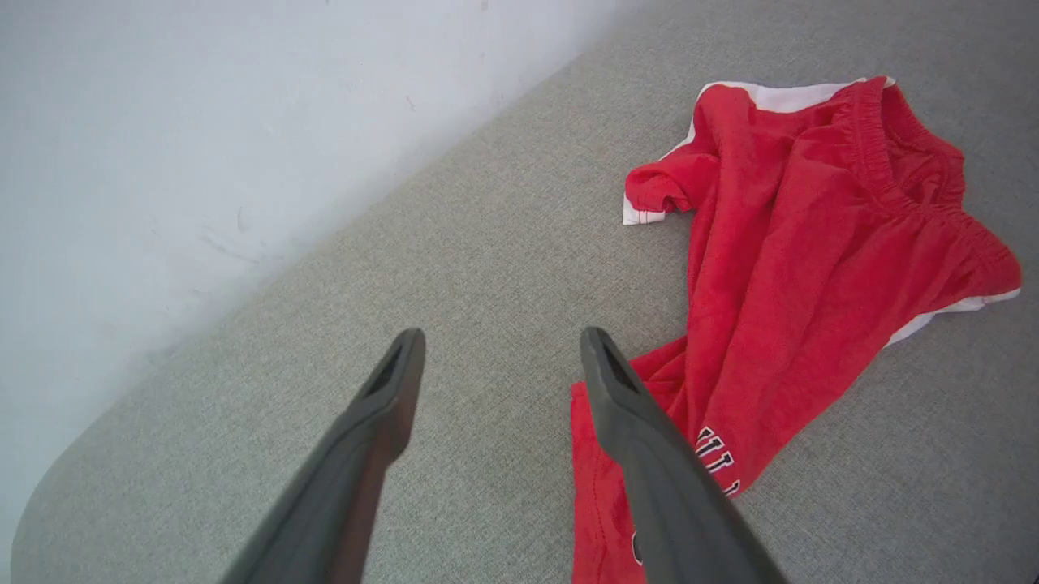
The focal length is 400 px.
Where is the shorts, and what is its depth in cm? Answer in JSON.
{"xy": [812, 242], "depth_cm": 22.2}
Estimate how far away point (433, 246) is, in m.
0.33
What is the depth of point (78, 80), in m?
0.26
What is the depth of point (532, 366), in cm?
26.0
